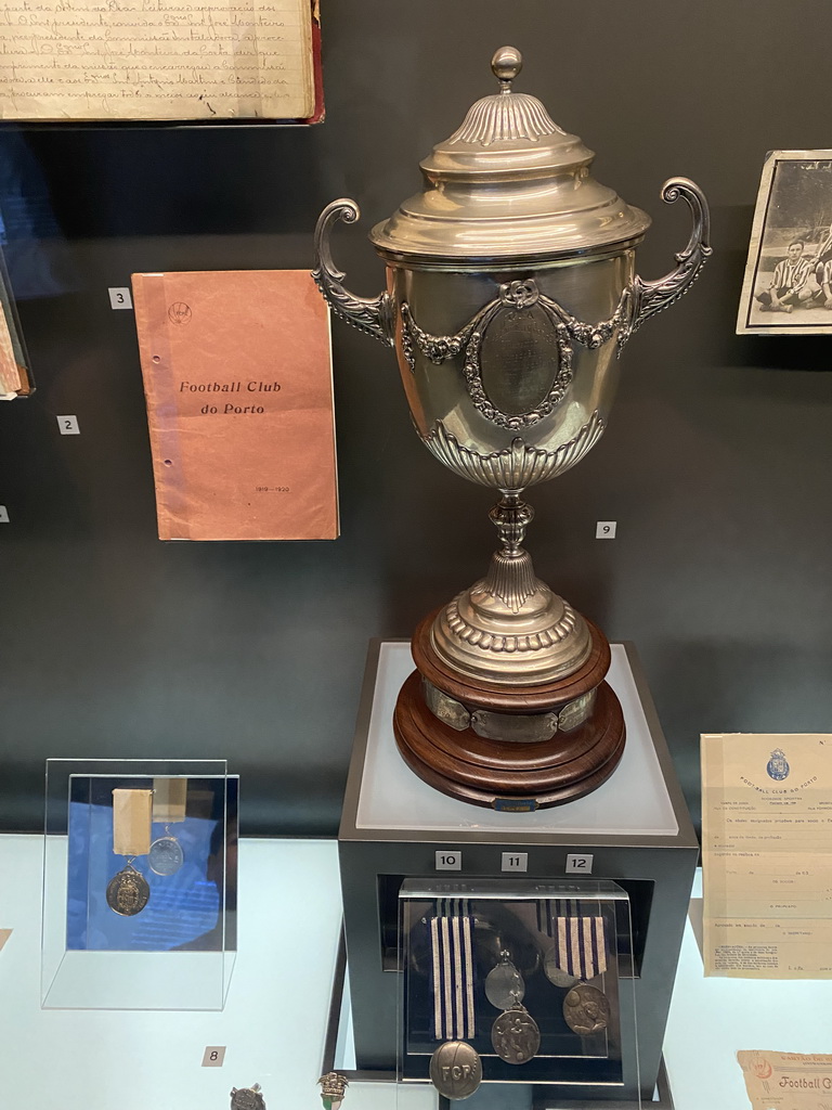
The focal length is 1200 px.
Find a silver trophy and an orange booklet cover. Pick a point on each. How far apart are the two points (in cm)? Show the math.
Silver trophy: at (508, 424), depth ≈ 78.2 cm
Orange booklet cover: at (238, 405), depth ≈ 95.9 cm
Gap across the image ≈ 20.5 cm
Depth gap = 95.9 - 78.2 = 17.7 cm
Straight-line distance = √(gap across the image² + depth gap²) = √(20.5² + 17.7²) = 27.1 cm
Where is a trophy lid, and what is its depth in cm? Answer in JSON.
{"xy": [507, 191], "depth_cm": 74.1}
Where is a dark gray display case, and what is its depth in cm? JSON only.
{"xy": [492, 843], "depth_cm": 86.1}
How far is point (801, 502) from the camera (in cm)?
99.9
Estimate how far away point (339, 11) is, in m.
0.838
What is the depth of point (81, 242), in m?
0.916
